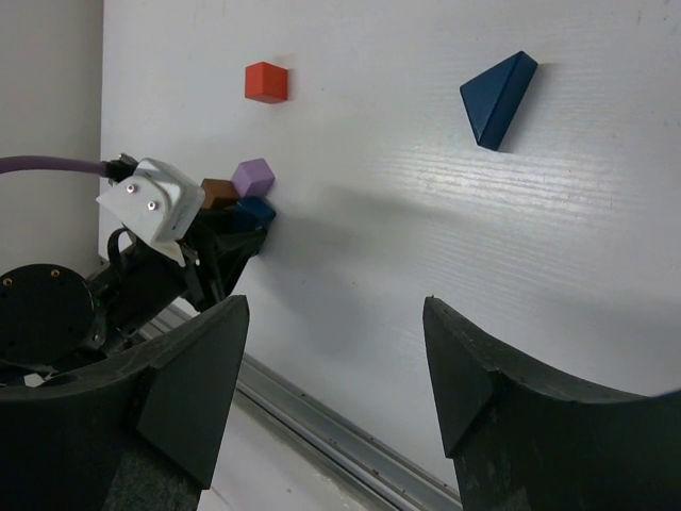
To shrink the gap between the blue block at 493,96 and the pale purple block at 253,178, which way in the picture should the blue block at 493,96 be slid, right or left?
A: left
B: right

A

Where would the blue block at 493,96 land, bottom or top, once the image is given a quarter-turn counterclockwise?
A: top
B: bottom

A

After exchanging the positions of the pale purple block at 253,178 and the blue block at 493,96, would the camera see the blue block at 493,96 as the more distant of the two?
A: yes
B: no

A

